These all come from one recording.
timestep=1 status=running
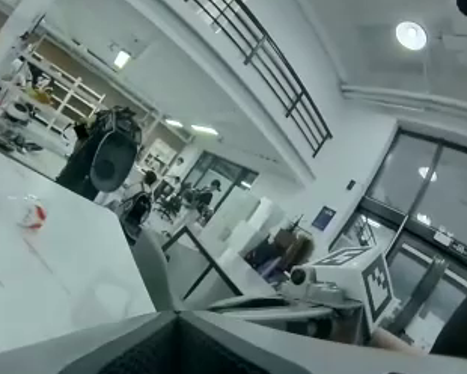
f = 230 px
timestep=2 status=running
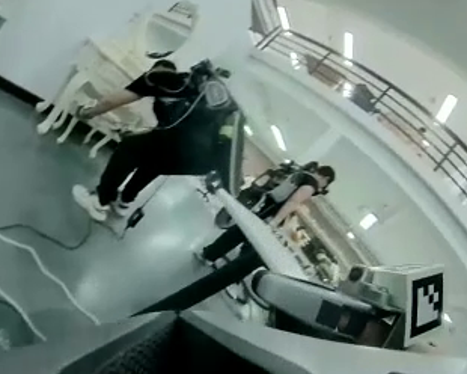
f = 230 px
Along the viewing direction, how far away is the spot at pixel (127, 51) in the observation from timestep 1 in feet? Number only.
11.7

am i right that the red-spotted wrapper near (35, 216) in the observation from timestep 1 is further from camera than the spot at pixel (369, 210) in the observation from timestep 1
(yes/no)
no

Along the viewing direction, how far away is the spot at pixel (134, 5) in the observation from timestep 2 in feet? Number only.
4.6

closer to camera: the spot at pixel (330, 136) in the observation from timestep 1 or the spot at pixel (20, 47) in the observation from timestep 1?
spot at pixel (20, 47) in the observation from timestep 1

